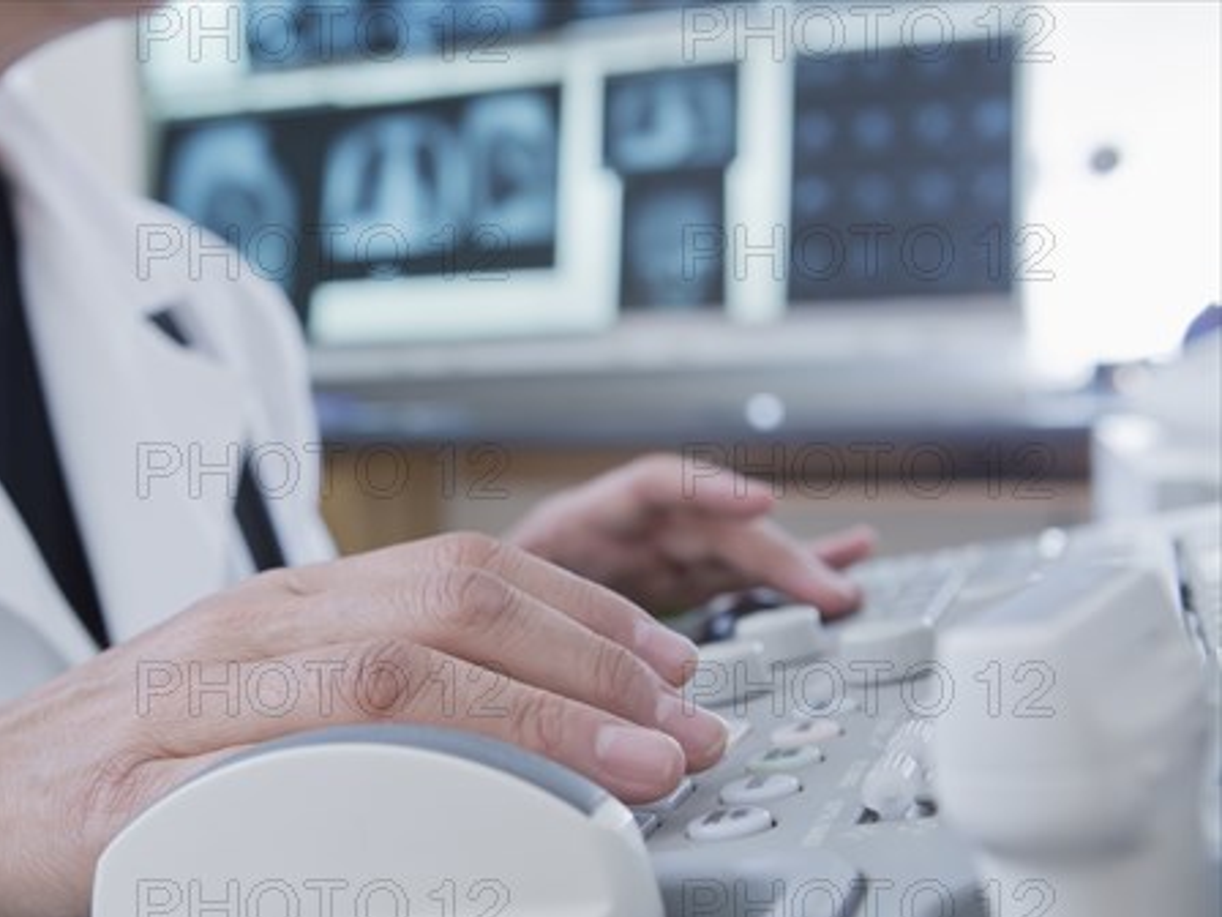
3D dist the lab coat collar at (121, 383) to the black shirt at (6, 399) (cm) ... 4
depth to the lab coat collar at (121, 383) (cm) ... 82
